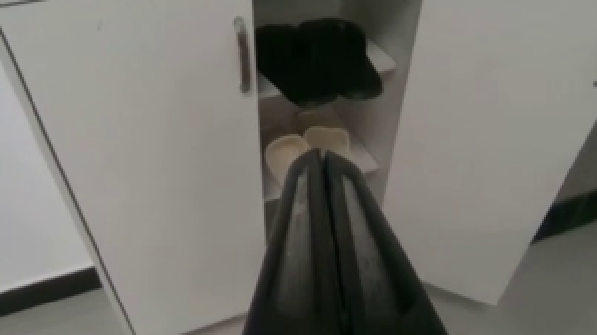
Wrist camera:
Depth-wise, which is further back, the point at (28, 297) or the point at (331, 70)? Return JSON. {"estimate": "point at (28, 297)"}
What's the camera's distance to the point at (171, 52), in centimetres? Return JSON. {"estimate_cm": 53.0}
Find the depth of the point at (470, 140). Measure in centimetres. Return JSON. {"estimate_cm": 74.6}
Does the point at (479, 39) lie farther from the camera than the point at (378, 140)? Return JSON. {"estimate": false}
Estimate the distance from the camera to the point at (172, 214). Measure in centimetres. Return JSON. {"estimate_cm": 68.5}
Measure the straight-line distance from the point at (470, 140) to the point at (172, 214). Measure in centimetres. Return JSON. {"estimate_cm": 45.5}
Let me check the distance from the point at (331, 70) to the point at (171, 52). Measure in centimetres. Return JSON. {"estimate_cm": 27.0}
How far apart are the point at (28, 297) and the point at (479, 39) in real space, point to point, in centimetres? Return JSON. {"estimate_cm": 105.2}
